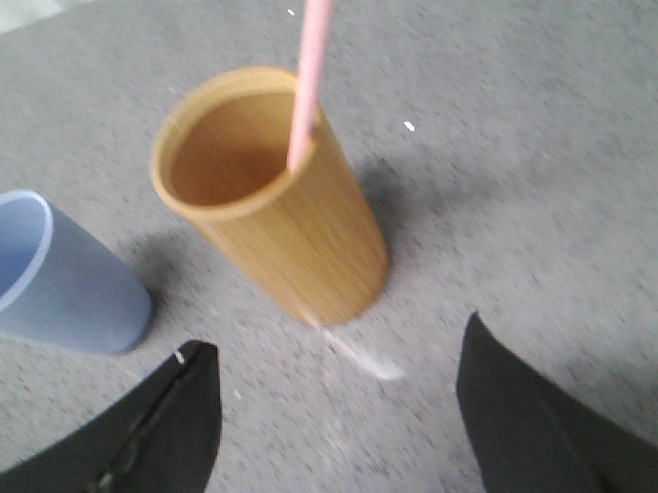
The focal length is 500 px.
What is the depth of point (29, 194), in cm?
29.7
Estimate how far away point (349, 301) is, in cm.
28.2
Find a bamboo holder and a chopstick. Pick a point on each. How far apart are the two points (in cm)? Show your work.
Bamboo holder: at (269, 192), depth ≈ 20.1 cm
Chopstick: at (309, 76), depth ≈ 18.3 cm
Gap across the image ≈ 4.4 cm
Depth gap = 20.1 - 18.3 = 1.8 cm
Distance = sqrt(gap across the image^2 + depth gap^2) = sqrt(4.4^2 + 1.8^2) = 4.8 cm
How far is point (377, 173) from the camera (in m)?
0.356
